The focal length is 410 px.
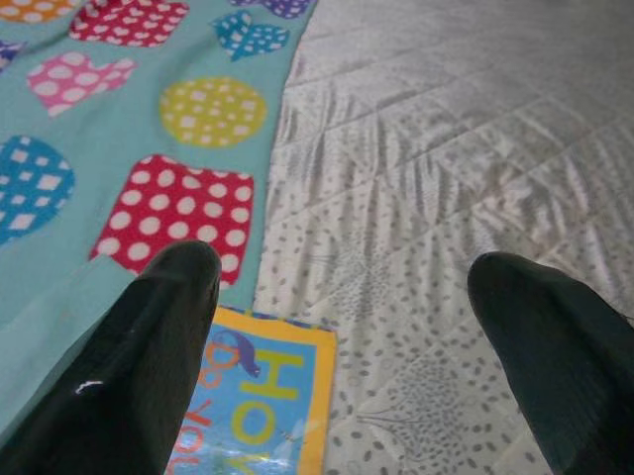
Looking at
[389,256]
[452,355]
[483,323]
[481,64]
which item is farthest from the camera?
[481,64]

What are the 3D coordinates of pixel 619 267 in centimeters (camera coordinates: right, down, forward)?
(35.5, 3.6, 47.6)

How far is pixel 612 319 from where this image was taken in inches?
2.64

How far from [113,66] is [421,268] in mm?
478

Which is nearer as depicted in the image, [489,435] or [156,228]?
[489,435]

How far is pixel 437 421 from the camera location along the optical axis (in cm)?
34.0

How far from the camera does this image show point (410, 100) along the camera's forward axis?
2.006 feet

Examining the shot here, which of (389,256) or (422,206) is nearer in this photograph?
(389,256)

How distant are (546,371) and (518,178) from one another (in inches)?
20.96

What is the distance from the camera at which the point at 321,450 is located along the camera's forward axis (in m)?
0.305

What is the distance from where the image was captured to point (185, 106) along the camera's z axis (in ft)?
1.681

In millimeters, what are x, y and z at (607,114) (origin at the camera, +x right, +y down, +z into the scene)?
(491, -212, 685)

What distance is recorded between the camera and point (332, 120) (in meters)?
0.552

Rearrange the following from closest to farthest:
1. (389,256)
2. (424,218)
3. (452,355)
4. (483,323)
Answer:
(483,323) → (452,355) → (389,256) → (424,218)

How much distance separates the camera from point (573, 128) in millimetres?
640

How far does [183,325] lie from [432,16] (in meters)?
0.892

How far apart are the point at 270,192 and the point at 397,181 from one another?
0.161 m

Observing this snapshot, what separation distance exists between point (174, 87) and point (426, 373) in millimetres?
464

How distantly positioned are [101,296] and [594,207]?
0.594 metres

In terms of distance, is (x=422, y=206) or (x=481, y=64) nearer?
(x=422, y=206)

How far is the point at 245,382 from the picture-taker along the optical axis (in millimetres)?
325

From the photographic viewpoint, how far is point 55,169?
42.3 cm

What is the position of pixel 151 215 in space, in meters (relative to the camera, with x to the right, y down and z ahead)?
(-0.174, -0.023, 0.410)
